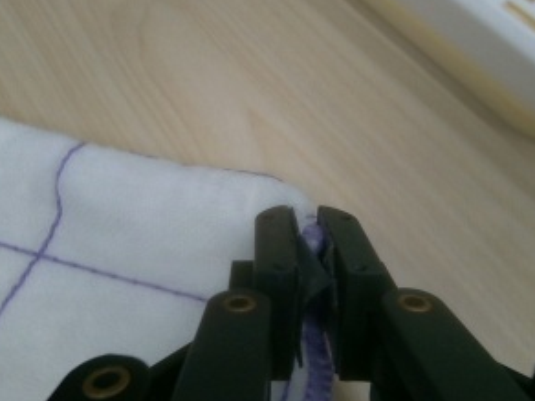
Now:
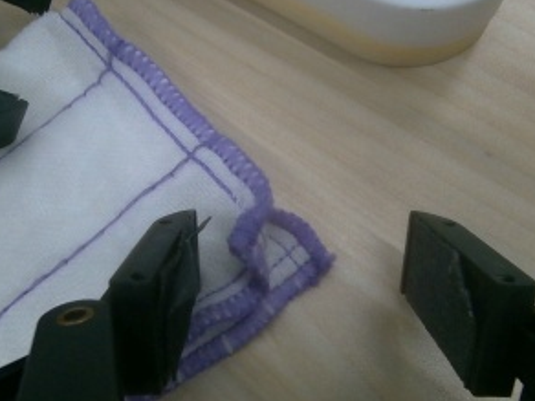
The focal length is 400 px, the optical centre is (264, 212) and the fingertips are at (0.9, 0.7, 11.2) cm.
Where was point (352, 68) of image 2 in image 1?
[502, 136]
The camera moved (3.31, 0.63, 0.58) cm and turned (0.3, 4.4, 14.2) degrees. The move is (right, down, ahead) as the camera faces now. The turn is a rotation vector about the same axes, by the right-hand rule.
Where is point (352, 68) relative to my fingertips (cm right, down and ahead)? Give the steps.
Match in image 1: (502, 136)
Lens distortion: small
With the camera's turn undone = (502, 136) rotated by (-0.3, -4.4, -14.2) degrees = (438, 91)
Parallax in x = 438 - 352 = 86 px
Pixels from centre = 438 - 264 = 174 px
Depth = (focal length · move right - pixels from centre · move ahead) / parallax = (400 · 3.31 - 174 · 0.58) / 86 = (1324 - 100.92) / 86 = 1223.08 / 86 = 14.2 cm
Right of the camera = (x - centre x) · depth / focal length = (352 - 264) · 14.2 / 400 = 3.1 cm
Down from the camera = (y - centre y) · depth / focal length = (68 - 212) · 14.2 / 400 = -5.1 cm
From the fingertips = (right, down, depth) - fingertips = (3.1, -5.1, 14.2) - (0.9, 0.7, 11.2) = (2.2, -5.8, 3.0) cm
If I closed now, would that point be between the fingertips? no
